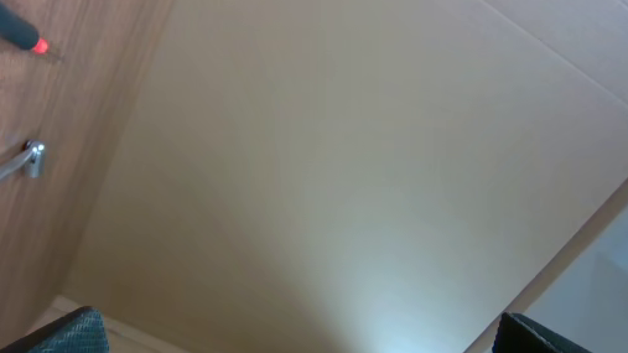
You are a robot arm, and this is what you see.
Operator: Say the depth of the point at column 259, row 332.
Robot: 74.3 centimeters or so.
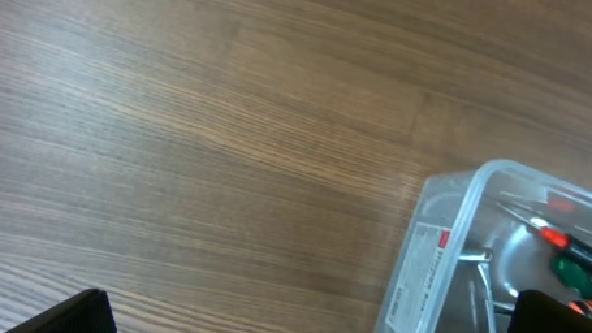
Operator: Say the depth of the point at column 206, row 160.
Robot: 32.8 centimeters or so.
